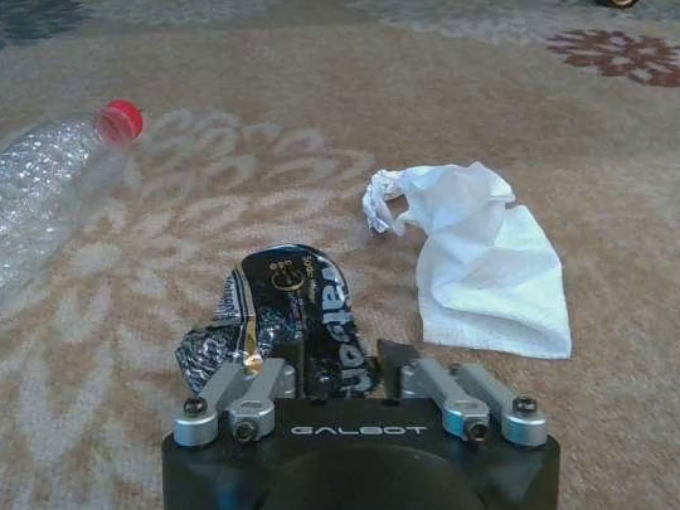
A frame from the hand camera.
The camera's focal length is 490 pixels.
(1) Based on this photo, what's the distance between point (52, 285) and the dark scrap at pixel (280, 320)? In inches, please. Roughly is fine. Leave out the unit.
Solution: 6
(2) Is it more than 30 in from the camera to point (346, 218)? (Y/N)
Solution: N
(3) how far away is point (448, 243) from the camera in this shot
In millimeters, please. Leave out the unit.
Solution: 276
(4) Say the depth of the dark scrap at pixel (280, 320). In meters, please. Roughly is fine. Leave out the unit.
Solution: 0.21
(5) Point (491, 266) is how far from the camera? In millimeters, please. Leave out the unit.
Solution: 291
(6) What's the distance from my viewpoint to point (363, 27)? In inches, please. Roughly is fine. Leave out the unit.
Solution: 28
